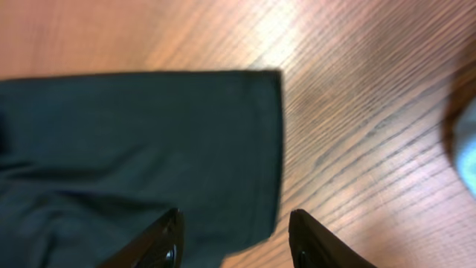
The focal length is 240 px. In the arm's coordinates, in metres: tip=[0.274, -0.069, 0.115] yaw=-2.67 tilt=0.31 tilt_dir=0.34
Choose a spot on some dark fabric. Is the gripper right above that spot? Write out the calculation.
Dark fabric: at (129, 145)
Going straight down, the gripper lands at: (280, 122)
Error right in the picture: about -0.164 m
Error up in the picture: about -0.046 m
Picture right, in the arm's axes = (cos(yaw), sin(yaw)) = (cos(-2.67), sin(-2.67)) = (-0.891, -0.454)
Picture up, in the arm's axes = (-sin(yaw), cos(yaw)) = (0.454, -0.891)
Move = error right * picture right + error up * picture up = -0.164 * (-0.891, -0.454) + (-0.046) * (0.454, -0.891) = (0.125, 0.115) m
New position = tip + move = (0.274, -0.069) + (0.125, 0.115) = (0.399, 0.046) m
Length of the move = sqrt(0.125^2 + 0.115^2) = 0.170 m
Lined up (within 0.02 m)? 0.170 >= 0.02, so no
